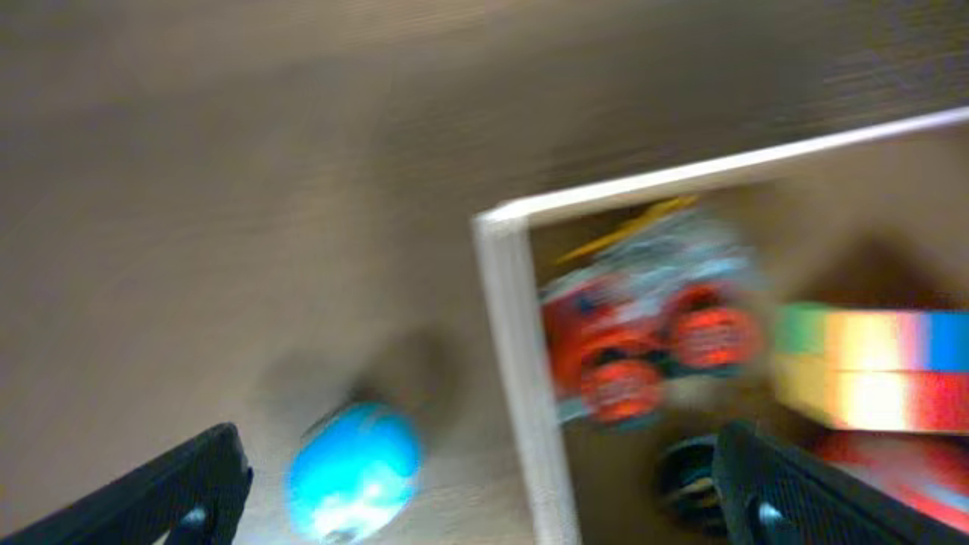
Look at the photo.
the container located at x=845, y=202 lateral offset from jaws (centimetres; count left as positive): -18.3
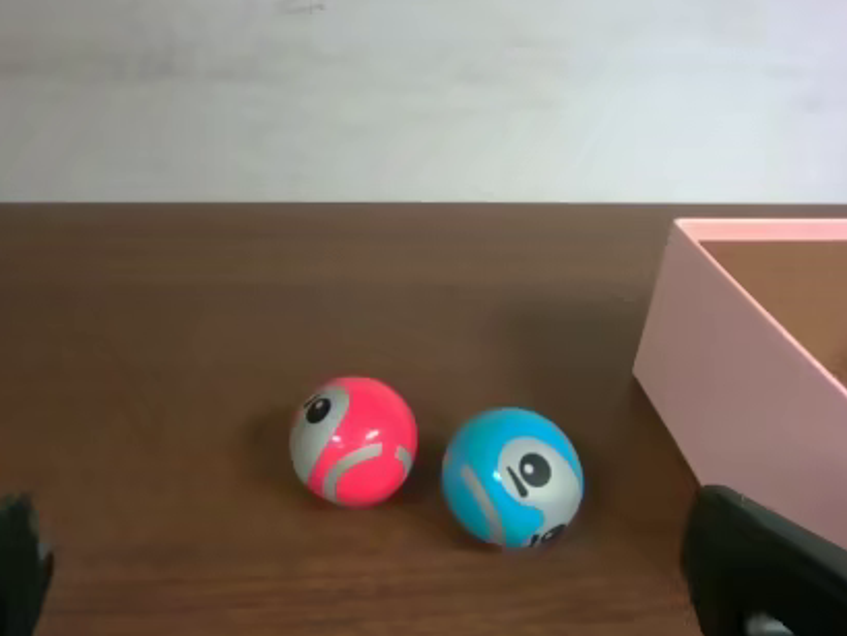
the blue ball located at x=515, y=480 lateral offset from jaws (centimetres; count left as positive): -5.7
